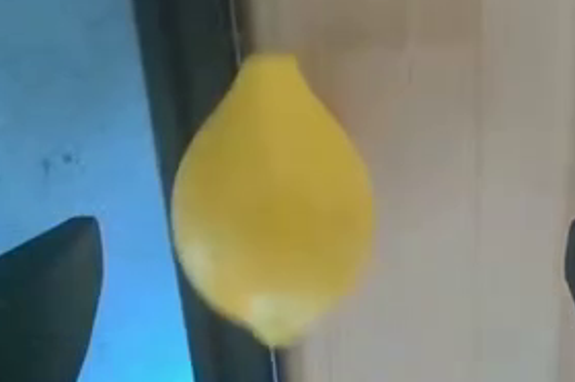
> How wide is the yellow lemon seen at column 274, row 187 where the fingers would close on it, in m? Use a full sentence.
From the image, the width of the yellow lemon seen at column 274, row 187 is estimated at 0.044 meters.
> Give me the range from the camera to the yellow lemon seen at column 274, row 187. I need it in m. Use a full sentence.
From the viewpoint of this photo, the yellow lemon seen at column 274, row 187 is 0.138 meters away.
